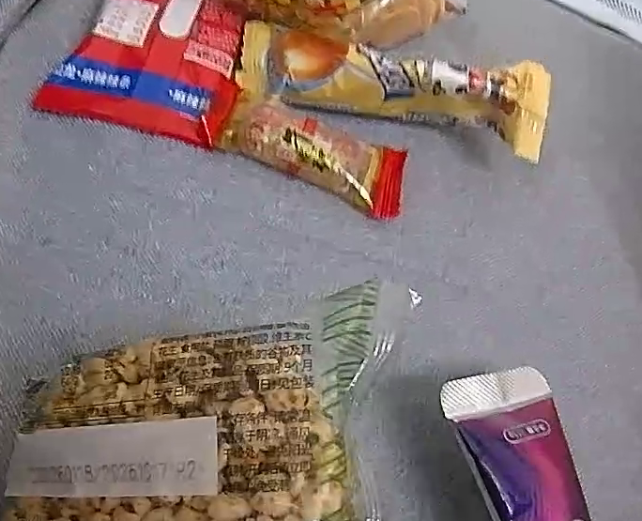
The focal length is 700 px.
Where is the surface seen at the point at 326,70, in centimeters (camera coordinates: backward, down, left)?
(-24.1, -6.7, -0.4)

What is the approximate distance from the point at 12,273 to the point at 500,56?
9.38 inches

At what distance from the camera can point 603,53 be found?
351 millimetres

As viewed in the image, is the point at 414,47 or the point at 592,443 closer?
the point at 592,443

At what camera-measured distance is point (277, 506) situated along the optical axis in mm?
122

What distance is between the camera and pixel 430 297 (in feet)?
0.755

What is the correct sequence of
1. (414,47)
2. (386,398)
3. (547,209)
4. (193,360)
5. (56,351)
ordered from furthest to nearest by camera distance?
1. (414,47)
2. (547,209)
3. (386,398)
4. (56,351)
5. (193,360)

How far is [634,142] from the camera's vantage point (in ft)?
1.046

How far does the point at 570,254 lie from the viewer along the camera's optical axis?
0.862 ft

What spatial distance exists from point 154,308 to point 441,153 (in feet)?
0.427

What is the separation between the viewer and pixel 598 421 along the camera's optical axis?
0.228 metres

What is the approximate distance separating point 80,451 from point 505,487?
111 millimetres

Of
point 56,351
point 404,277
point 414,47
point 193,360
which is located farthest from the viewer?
point 414,47

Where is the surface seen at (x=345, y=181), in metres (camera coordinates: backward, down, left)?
(-0.234, -0.026, -0.009)

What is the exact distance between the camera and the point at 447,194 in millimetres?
256

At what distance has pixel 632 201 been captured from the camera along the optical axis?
11.62 inches

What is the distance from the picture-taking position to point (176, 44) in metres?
0.245

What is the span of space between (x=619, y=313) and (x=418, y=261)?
0.294 feet

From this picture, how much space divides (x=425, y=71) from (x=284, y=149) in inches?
2.32

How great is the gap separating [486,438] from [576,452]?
0.056 m

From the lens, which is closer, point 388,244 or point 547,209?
point 388,244

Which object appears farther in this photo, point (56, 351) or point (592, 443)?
point (592, 443)

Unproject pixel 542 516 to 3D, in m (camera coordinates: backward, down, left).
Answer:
(-0.171, 0.065, -0.061)
